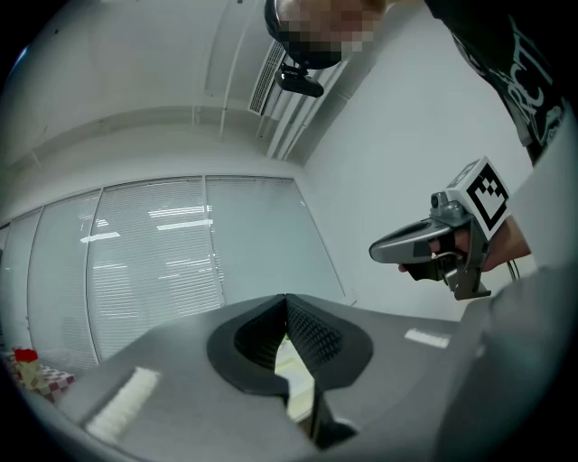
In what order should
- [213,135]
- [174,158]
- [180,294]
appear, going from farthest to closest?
1. [213,135]
2. [174,158]
3. [180,294]

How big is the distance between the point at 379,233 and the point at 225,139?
2.057m

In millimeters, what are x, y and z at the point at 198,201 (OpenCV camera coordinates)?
(-797, -262, 1056)

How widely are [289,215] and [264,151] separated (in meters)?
0.989

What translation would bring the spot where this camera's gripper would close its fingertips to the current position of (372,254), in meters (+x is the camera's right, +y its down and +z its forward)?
(0.109, -0.021, 0.063)

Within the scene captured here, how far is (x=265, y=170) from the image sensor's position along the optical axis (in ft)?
4.975

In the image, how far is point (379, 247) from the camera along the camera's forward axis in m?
0.164

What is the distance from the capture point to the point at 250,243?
1.128 m

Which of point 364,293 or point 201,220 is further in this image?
point 364,293

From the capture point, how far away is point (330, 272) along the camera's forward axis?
53.58 inches

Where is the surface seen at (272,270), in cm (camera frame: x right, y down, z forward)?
(-14.0, 32.7, 111.1)

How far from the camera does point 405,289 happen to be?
90.4 centimetres

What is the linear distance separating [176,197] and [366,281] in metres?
1.960

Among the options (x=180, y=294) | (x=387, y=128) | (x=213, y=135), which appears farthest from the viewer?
(x=213, y=135)

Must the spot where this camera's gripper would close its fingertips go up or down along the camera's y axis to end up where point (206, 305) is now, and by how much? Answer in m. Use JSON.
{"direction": "down", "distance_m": 0.460}

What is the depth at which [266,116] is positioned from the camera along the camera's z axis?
150.9 centimetres

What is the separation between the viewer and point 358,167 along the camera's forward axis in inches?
47.28

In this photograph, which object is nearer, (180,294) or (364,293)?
(180,294)

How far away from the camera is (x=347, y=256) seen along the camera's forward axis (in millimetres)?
1411

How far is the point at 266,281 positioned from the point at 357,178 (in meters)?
1.281

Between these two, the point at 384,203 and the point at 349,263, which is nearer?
the point at 384,203

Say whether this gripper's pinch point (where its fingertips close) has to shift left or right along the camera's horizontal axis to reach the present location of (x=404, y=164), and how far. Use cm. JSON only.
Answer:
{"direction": "right", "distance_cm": 91.9}

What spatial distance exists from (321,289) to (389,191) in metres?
1.078

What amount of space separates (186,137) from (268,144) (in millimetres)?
1093

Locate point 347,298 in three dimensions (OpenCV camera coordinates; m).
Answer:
(0.620, 0.715, 1.302)

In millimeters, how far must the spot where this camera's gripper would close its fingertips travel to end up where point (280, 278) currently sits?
1060

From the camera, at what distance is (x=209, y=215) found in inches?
41.70
